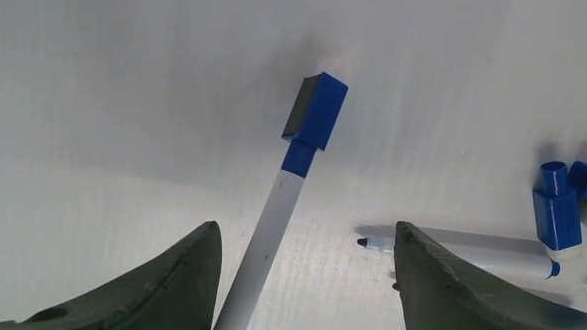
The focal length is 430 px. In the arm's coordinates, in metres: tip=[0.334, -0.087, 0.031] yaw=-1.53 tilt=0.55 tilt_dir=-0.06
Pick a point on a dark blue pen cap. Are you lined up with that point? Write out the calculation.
Dark blue pen cap: pixel (308, 128)
Spot straight below the gripper: (304, 206)
Offset right in the image ~ 0.000 m
Offset up in the image ~ 0.038 m
Image right, in the arm's axes = (cos(yaw), sin(yaw)) = (cos(-1.53), sin(-1.53)) = (0.041, -0.999)
Image up, in the arm's axes = (-sin(yaw), cos(yaw)) = (0.999, 0.041)
Move = offset right * image right + offset up * image up = 0.000 * (0.041, -0.999) + 0.038 * (0.999, 0.041) = (0.038, 0.002) m
New position = tip + move = (0.334, -0.087) + (0.038, 0.002) = (0.372, -0.085) m
Distance to move = sqrt(0.038**2 + 0.002**2) = 0.038 m
Lined up (within 0.02 m)? 0.038 >= 0.02, so no
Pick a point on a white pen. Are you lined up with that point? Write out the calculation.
White pen: pixel (502, 262)
Spot straight below the gripper: (304, 206)
Offset right in the image ~ 0.082 m
Offset up in the image ~ -0.026 m
Image right, in the arm's axes = (cos(yaw), sin(yaw)) = (cos(-1.53), sin(-1.53)) = (0.041, -0.999)
Image up, in the arm's axes = (-sin(yaw), cos(yaw)) = (0.999, 0.041)
Move = offset right * image right + offset up * image up = 0.082 * (0.041, -0.999) + (-0.026) * (0.999, 0.041) = (-0.023, -0.083) m
New position = tip + move = (0.334, -0.087) + (-0.023, -0.083) = (0.311, -0.170) m
Distance to move = sqrt((-0.023)**2 + (-0.083)**2) = 0.086 m
Lined up (within 0.02 m)? 0.086 >= 0.02, so no
